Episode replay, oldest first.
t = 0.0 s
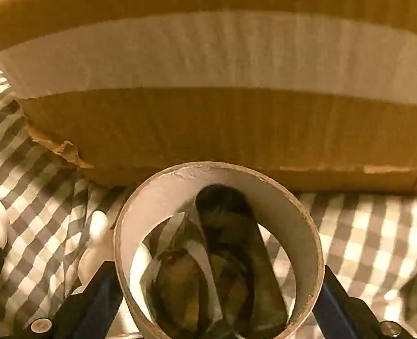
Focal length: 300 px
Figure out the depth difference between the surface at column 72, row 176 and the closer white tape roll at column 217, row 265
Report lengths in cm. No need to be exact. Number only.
10
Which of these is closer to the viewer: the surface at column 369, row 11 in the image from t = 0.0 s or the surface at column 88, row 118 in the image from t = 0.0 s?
surface at column 369, row 11 in the image from t = 0.0 s
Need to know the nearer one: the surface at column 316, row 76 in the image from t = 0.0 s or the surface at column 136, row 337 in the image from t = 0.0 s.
surface at column 316, row 76 in the image from t = 0.0 s
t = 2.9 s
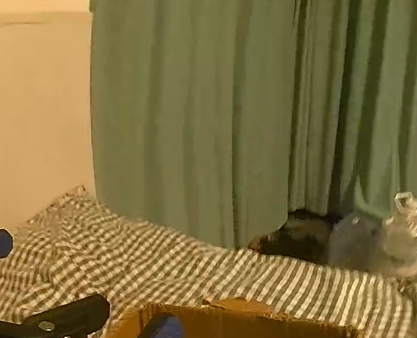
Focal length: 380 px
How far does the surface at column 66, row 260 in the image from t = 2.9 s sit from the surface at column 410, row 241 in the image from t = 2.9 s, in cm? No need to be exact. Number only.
149
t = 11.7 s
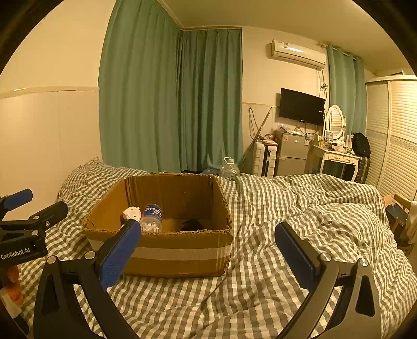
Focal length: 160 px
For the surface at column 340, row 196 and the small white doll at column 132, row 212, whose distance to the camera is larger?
surface at column 340, row 196
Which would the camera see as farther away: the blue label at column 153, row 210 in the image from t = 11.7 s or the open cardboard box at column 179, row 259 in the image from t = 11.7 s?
blue label
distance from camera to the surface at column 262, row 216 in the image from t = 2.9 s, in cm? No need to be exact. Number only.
214
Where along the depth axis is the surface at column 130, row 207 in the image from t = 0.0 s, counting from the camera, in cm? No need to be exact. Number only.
11
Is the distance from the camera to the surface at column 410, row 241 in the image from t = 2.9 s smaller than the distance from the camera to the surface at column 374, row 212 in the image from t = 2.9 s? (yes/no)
yes
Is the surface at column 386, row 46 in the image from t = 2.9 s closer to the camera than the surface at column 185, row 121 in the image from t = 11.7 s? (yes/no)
yes
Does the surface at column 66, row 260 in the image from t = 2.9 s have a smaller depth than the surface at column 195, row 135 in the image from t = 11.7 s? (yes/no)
yes
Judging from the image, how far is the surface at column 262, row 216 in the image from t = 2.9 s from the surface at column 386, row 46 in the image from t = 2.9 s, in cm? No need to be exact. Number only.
122
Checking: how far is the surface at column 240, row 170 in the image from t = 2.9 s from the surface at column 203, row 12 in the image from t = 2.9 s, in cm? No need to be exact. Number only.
80
